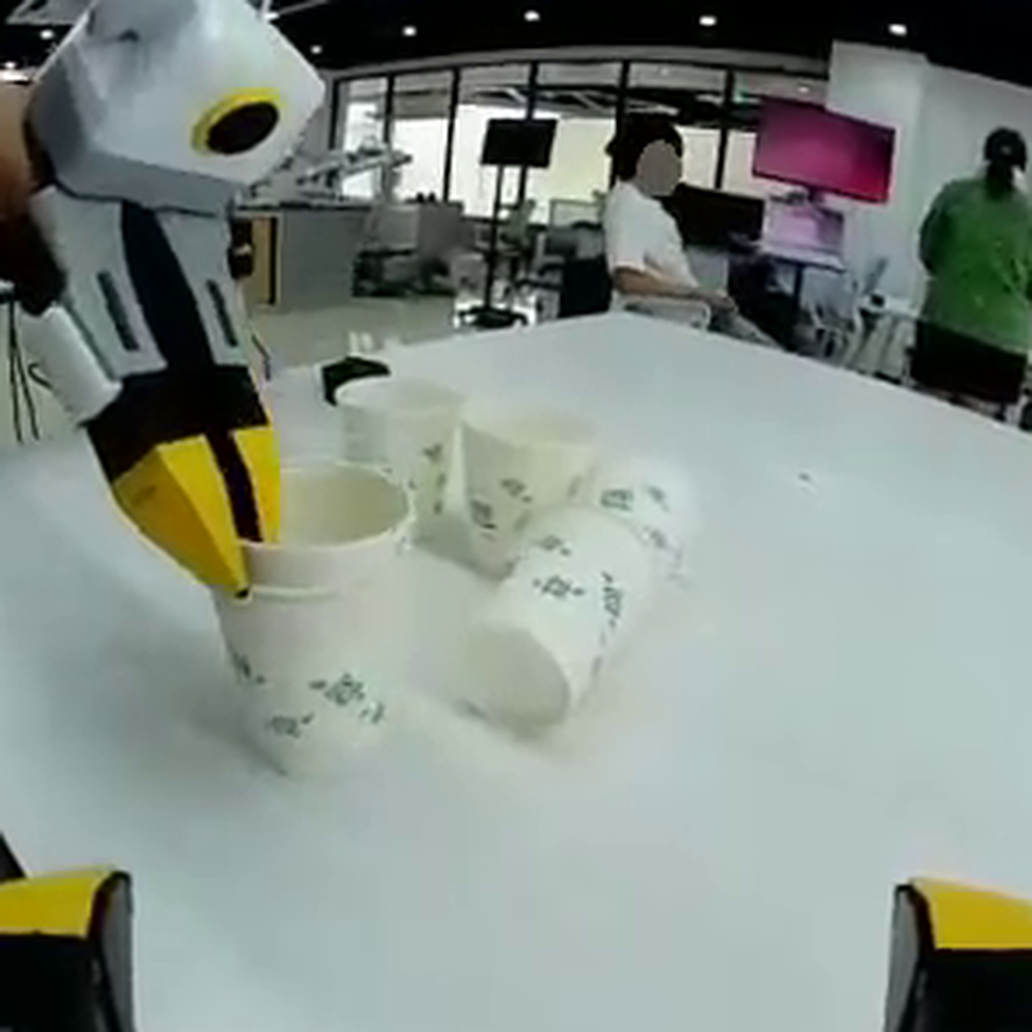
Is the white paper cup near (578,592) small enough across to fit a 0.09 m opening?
yes

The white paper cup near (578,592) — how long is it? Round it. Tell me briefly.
0.10 m.

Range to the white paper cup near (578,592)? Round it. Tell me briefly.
0.29 m or so.

